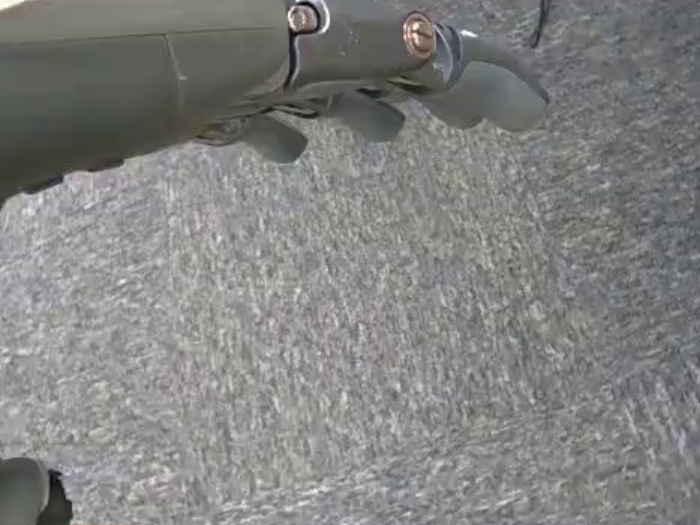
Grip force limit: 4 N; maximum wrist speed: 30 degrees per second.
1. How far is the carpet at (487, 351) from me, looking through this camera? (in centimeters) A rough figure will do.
66 centimeters
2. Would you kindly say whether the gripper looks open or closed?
Open
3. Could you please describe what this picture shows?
A dark grey robotic hand with jointed fingers reaches across the top of the view above a speckled grey floor, with another dark rounded part at the lower left corner.
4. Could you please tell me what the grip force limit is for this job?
The grip force limit is 4 N.
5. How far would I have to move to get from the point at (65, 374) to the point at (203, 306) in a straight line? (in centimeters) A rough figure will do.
20 centimeters
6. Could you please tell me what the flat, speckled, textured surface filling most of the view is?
A carpet
